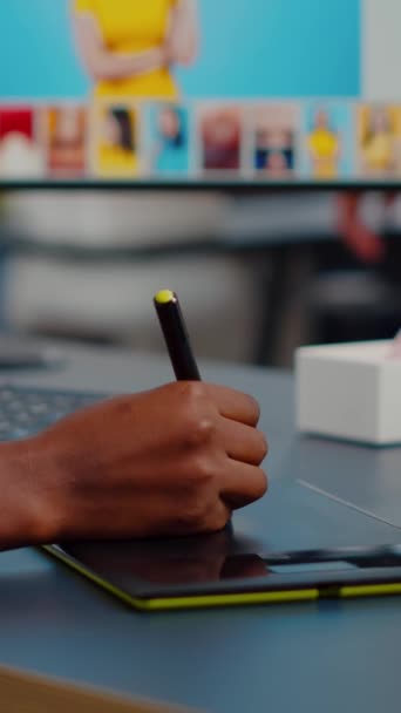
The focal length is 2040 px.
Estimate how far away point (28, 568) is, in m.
0.886
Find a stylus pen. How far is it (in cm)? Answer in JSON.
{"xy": [176, 337], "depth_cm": 92.9}
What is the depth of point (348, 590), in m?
0.836
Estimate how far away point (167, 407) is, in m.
0.904
